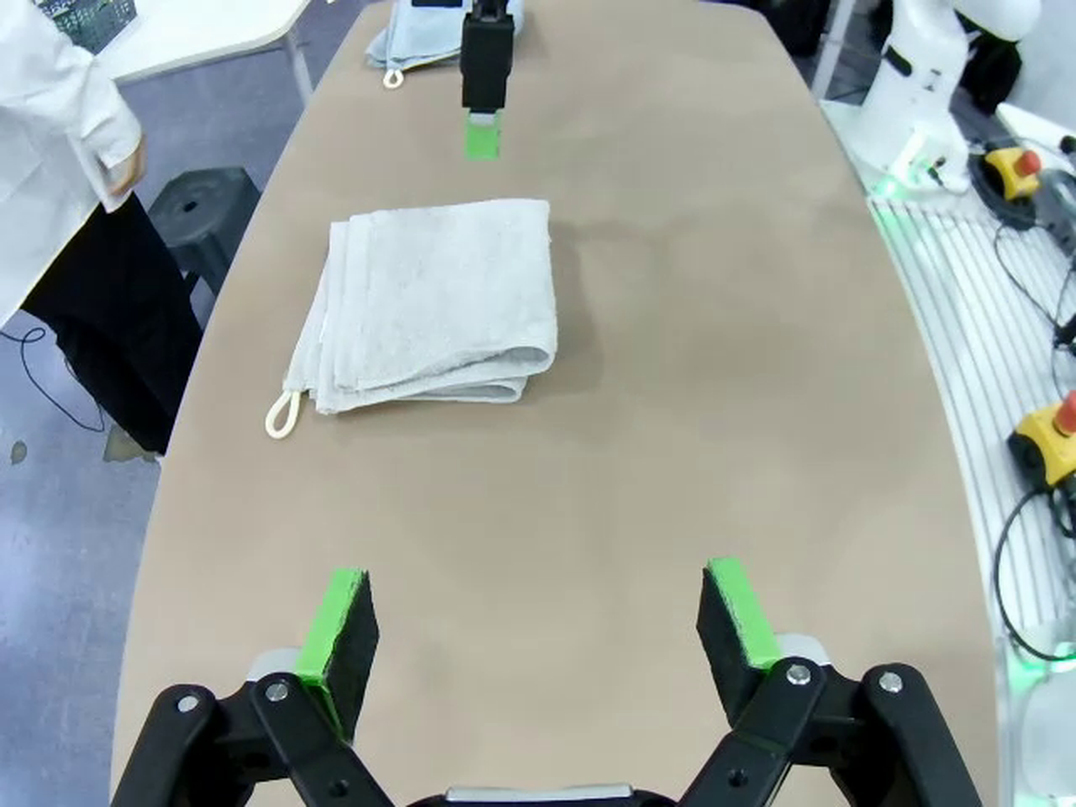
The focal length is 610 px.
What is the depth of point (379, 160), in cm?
54.9
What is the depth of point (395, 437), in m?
0.40
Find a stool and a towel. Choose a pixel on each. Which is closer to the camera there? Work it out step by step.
Stool: at (204, 209), depth ≈ 119.7 cm
Towel: at (434, 306), depth ≈ 45.3 cm
Comparison: 45.3 < 119.7
Closer to the camera: towel
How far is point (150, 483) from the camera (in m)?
1.34
